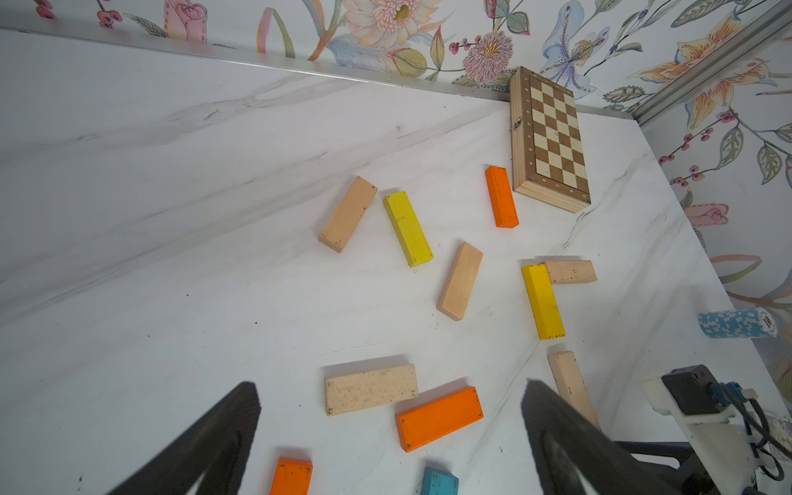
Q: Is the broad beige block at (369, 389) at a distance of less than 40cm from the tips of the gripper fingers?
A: yep
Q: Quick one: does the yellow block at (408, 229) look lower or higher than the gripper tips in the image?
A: The yellow block at (408, 229) is higher in the image.
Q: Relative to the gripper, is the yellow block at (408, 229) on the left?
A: nope
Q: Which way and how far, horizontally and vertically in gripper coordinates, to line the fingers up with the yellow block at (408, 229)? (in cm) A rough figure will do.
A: To center the yellow block at (408, 229) on the tool axis, the gripper moves 2cm right and 5cm down.
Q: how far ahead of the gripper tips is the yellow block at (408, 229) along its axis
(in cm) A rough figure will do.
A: The yellow block at (408, 229) is 24cm ahead.
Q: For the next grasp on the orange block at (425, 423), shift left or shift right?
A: Should be right.
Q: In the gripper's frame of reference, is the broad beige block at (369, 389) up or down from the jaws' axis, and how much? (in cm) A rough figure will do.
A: Go 15cm down.
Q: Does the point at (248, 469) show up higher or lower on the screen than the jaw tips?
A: The point at (248, 469) is lower in the picture.
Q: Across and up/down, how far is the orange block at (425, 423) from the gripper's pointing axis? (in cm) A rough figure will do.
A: It's 3cm right and 18cm down in the gripper's frame.
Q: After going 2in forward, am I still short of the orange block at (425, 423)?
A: yep
